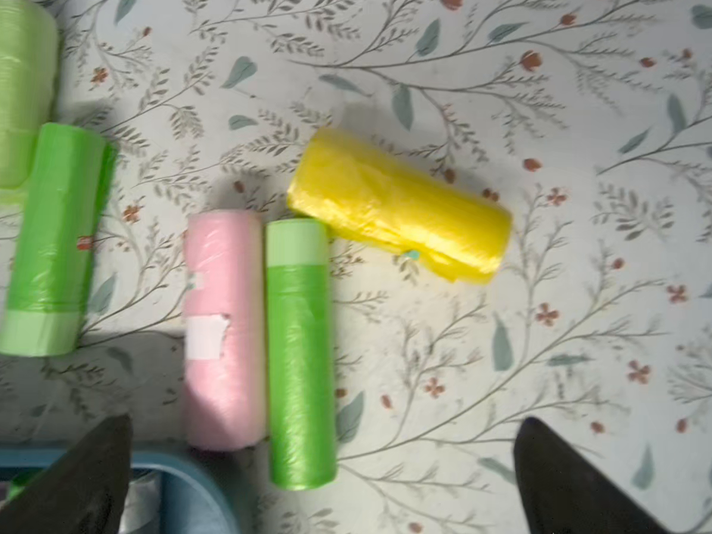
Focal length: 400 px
The pink roll at (226, 399) lies, in relation to the yellow roll at (385, 205), on the left side of it in the image.
Vertical direction of the yellow roll at (385, 205) from the pink roll at (226, 399) in the frame: up
Looking at the gripper, you'd find the green roll at (301, 364) off to the left in this shot.
Toward the green roll at (301, 364), the yellow roll at (385, 205) must move in the image in this vertical direction: down.
